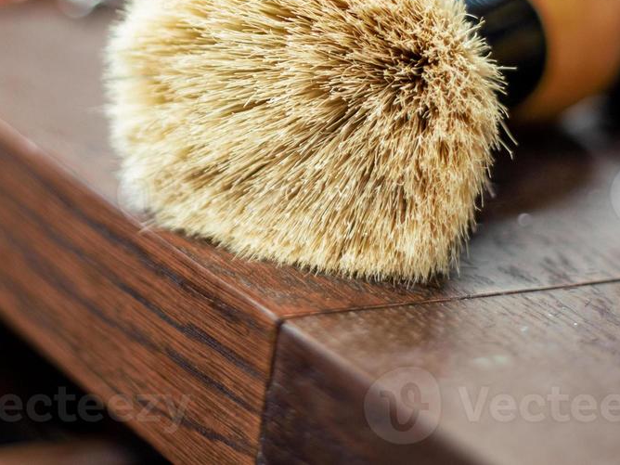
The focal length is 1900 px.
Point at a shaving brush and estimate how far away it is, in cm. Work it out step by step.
Pixel: (324, 92)
Edges: (111, 104), (594, 79)
Apparent size = √((594 - 111)² + (104 - 79)²) = 484 px
Real size ≈ 7.1 cm
Distance = focal length · real size / apparent size = 1900 · 7.1 / 484 = 27.9 cm
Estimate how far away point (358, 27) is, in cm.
27.7
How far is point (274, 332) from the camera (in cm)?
26.5
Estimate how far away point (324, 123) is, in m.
0.278
